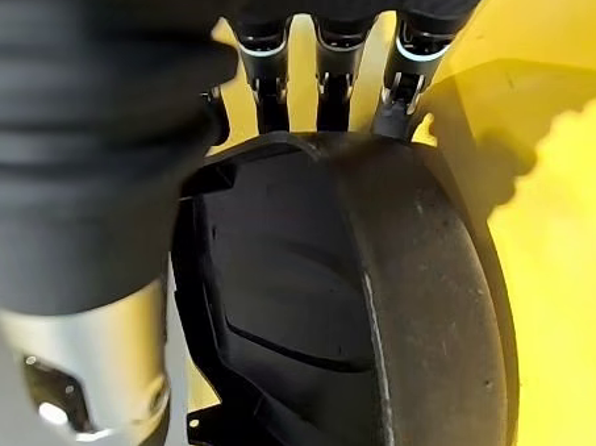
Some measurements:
Estimate depth: the spot at column 100, row 290. Use millimeters. A rough figure will do. Reply in plain English.
Roughly 64mm.
When you look at this picture and think about how far things are from the camera, which would you say is nearer, the spot at column 387, row 374 or the spot at column 141, row 23? Reply in plain English.
It looks like the spot at column 141, row 23 is nearer.
Depth to the spot at column 419, row 198, please. Use millimeters. A rough figure will do. Reply in plain English.
128mm or so.
Tell me how far into the scene the spot at column 86, row 313 sits, measured from the camera. Use millimeters. A rough figure will do. Reply in plain English.
Approximately 66mm.
